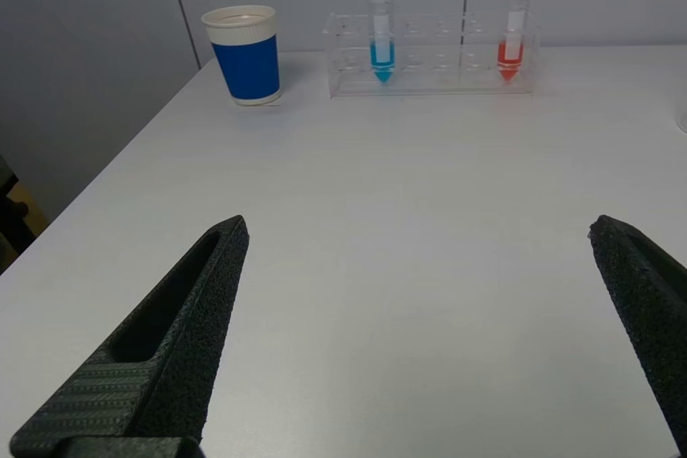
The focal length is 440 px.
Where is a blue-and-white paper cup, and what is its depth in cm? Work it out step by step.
Location: (240, 26)
Edge pixels: (217, 57), (277, 53)
Apparent span = √((277 − 217)² + (57 − 53)²) = 60 px
Real span ≈ 6.5 cm
Depth = focal length × real span ÷ apparent span = 440 × 6.5 ÷ 60 = 47.7 cm
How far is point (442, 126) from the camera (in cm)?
45.4
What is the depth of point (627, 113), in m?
0.467
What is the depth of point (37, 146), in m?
0.795
